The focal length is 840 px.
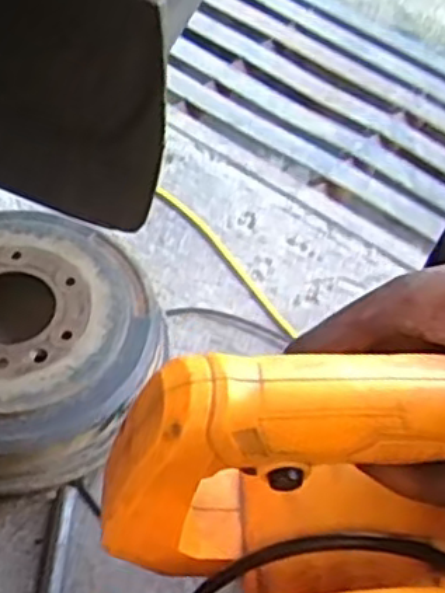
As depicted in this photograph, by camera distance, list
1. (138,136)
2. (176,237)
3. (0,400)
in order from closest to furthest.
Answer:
(138,136) < (0,400) < (176,237)

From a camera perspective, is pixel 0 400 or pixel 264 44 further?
pixel 264 44

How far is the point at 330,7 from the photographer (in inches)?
60.27

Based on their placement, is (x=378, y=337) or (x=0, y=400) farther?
(x=0, y=400)

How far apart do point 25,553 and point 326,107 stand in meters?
0.828

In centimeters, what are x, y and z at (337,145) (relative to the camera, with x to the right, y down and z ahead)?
(17.4, -22.9, 126.3)

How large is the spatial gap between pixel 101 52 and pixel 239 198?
0.531 meters

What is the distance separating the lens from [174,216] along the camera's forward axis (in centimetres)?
108.7

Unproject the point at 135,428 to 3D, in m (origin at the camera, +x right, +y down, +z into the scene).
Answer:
(-0.029, 0.044, 0.281)

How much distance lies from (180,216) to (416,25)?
729 mm

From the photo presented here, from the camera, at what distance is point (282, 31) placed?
1429 millimetres

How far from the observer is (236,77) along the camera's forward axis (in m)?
1.313

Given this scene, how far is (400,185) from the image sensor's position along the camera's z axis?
47.42 inches

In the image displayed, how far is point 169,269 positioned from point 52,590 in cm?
41.1

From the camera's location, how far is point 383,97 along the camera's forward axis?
53.82 inches

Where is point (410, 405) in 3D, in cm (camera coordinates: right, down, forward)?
(5.9, 3.4, 26.8)

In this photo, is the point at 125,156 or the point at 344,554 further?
the point at 125,156

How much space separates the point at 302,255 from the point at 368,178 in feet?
0.630

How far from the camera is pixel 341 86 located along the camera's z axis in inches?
53.68

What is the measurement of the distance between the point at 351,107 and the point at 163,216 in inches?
16.72

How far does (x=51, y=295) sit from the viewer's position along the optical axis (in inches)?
35.28

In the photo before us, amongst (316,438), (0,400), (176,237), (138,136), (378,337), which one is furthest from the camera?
(176,237)

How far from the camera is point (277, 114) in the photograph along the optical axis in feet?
4.230
